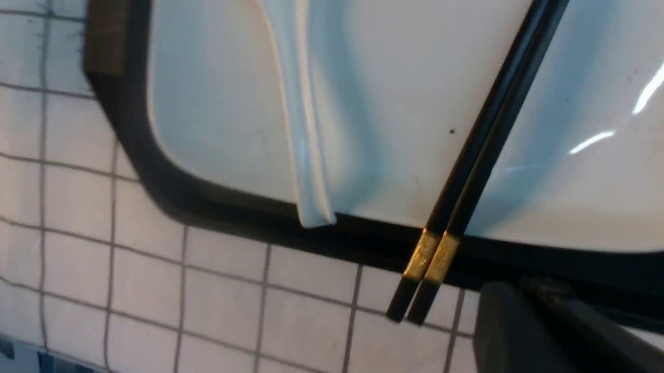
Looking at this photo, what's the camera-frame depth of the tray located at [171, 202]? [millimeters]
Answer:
Estimated at 235 mm.
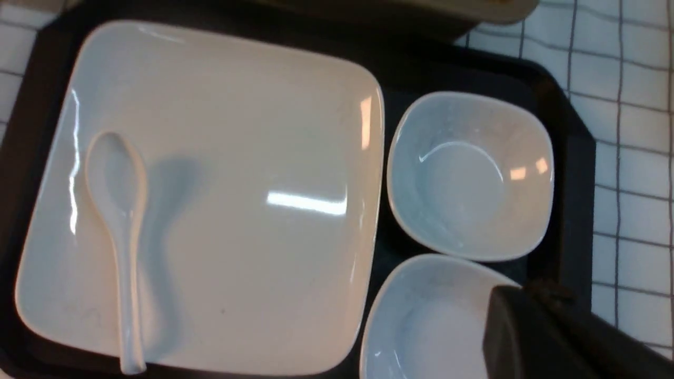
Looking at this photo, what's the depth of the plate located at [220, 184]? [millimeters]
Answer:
Estimated at 369 mm.
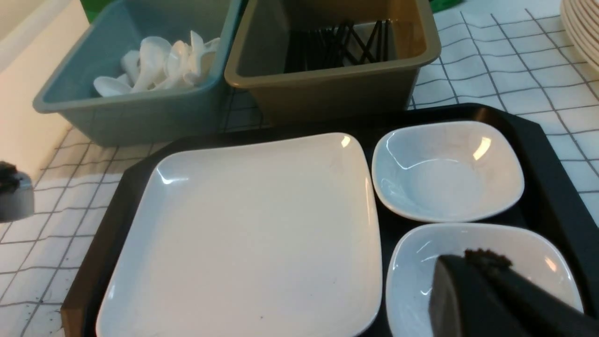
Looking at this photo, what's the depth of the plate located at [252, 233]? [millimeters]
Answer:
Estimated at 419 mm.
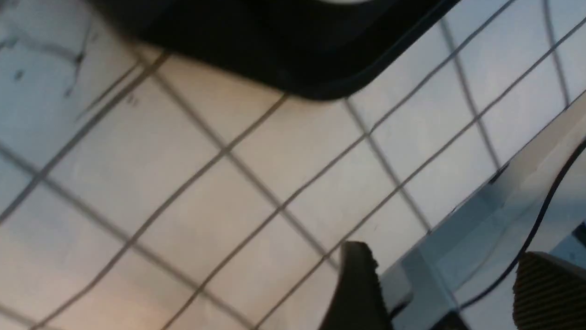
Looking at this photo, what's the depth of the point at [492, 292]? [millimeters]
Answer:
Estimated at 427 mm.
